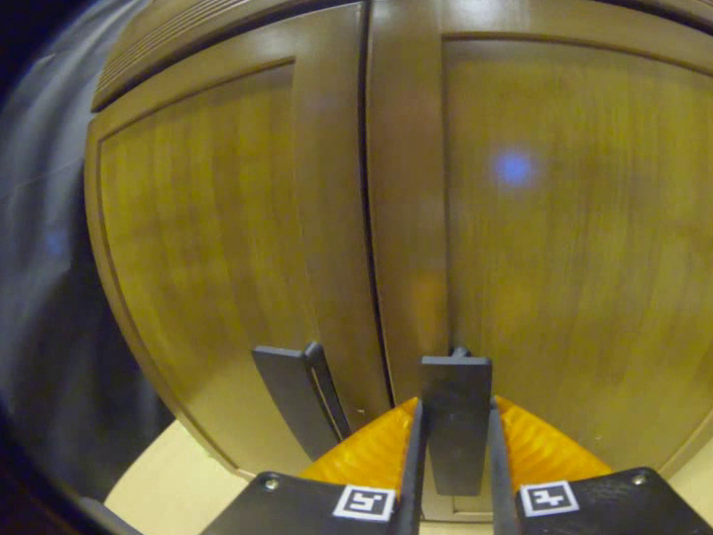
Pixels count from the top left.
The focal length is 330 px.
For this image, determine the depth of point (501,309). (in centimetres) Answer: roughly 14.0 cm
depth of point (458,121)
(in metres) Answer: roughly 0.115 m
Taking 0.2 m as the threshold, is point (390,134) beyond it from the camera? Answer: no
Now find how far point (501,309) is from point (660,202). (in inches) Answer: roughly 3.9 in
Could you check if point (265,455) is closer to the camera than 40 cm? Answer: yes
